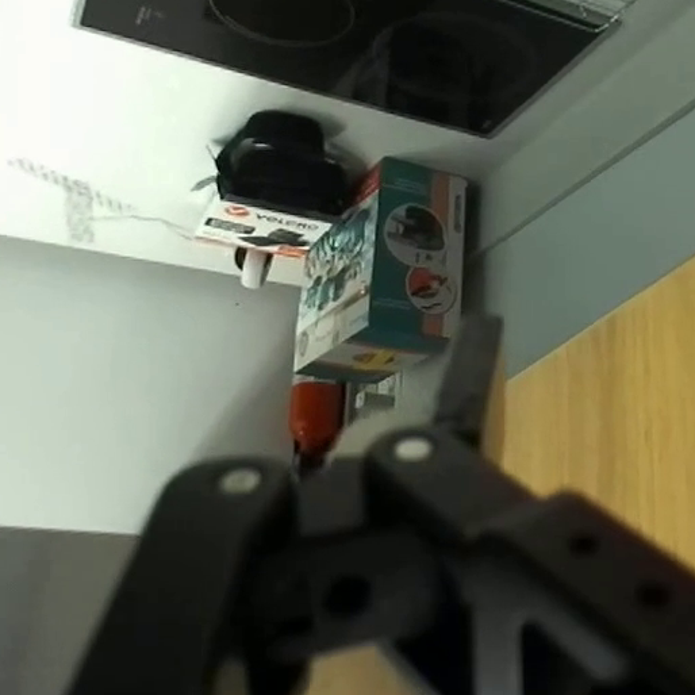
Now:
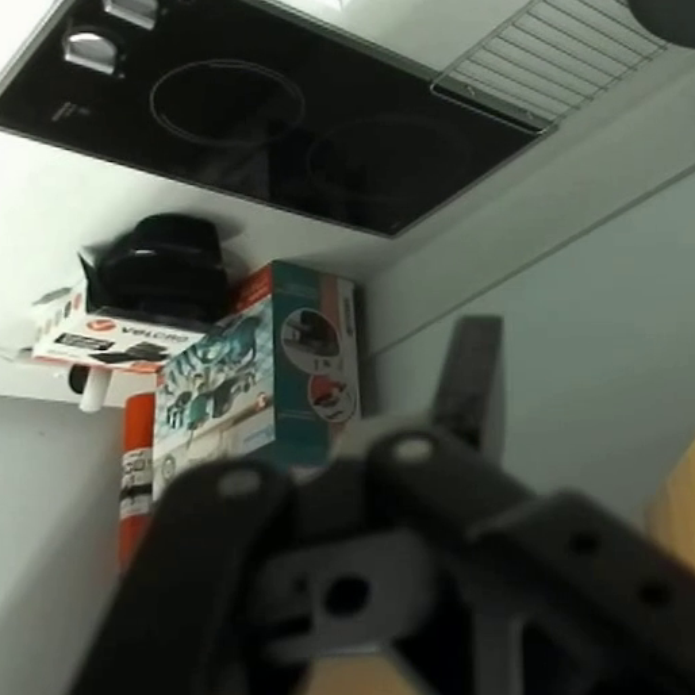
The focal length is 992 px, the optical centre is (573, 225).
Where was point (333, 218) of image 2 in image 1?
[424, 117]
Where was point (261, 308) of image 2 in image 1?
[370, 202]
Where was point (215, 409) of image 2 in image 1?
[334, 293]
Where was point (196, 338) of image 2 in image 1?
[325, 227]
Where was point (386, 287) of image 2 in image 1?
[495, 185]
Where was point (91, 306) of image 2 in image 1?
[221, 194]
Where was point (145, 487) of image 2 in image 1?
[295, 359]
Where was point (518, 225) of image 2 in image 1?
[598, 125]
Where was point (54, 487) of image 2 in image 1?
[243, 352]
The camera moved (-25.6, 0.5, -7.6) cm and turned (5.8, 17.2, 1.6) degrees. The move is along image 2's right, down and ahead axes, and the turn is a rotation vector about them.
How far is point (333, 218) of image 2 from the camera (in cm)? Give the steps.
In image 1: (424, 117)
Lens distortion: small
Without the rotation = (424, 117) rotated by (-5.8, -17.2, -1.6) degrees = (95, 222)
Disparity in x = 95 − 333 = -238 px
Pixels from centre = 95 − 573 = -478 px
Depth = (focal length × move right − pixels from centre × move ahead) / disparity = (992 × (-25.6) − (-478) × (-7.6)) / (-238) = (-25395.2 − 3632.8) / (-238) = -29028 / (-238) = 122.0 cm
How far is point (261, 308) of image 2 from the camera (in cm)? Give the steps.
In image 1: (370, 202)
Lens distortion: small
Without the rotation = (370, 202) rotated by (-5.8, -17.2, -1.6) degrees = (28, 318)
Disparity in x = 28 − 261 = -233 px
Pixels from centre = 28 − 573 = -545 px
Depth = (focal length × move right − pixels from centre × move ahead) / disparity = (992 × (-25.6) − (-545) × (-7.6)) / (-233) = (-25395.2 − 4142) / (-233) = -29537.2 / (-233) = 126.8 cm
